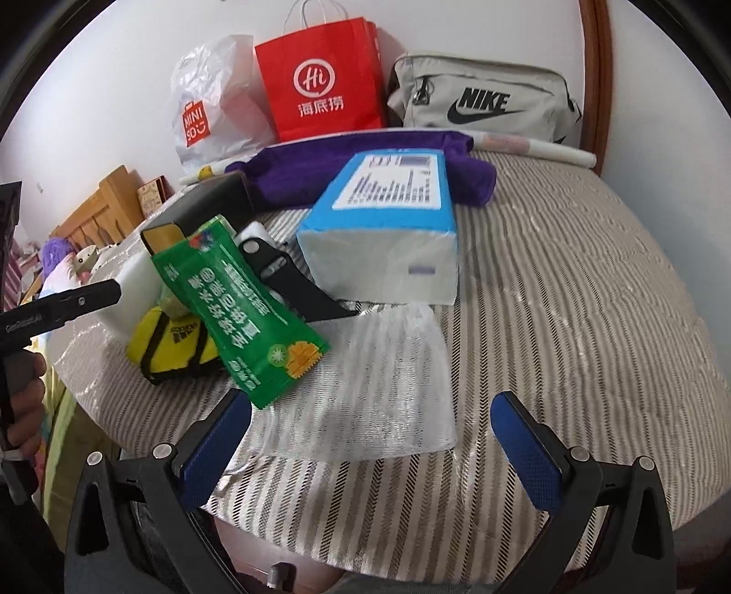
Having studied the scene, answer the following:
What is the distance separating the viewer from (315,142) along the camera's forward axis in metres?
0.428

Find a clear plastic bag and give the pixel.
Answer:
[384, 389]

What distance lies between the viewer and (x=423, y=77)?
0.374 metres

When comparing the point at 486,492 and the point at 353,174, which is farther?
the point at 353,174

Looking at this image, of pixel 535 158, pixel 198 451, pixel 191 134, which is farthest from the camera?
pixel 191 134

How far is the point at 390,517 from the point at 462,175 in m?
0.279

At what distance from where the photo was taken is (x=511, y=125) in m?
0.366

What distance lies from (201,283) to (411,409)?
14.2 cm

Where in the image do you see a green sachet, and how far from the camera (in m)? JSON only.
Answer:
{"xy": [238, 311], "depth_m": 0.149}

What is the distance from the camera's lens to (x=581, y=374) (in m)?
0.129

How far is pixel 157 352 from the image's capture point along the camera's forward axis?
15.4 cm

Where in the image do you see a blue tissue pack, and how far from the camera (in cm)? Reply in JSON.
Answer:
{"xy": [384, 229], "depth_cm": 13.9}

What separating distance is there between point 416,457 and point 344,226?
122 millimetres

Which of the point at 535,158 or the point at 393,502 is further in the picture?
the point at 535,158

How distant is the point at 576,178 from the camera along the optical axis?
0.325 m

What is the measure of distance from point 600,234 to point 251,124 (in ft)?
2.116

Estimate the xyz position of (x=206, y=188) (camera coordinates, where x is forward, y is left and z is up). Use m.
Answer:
(0.254, 0.185, 0.137)

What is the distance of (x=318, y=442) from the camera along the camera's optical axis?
0.423ft

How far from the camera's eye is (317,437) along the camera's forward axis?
131 millimetres

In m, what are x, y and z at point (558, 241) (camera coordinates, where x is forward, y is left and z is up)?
(0.216, -0.175, 0.065)
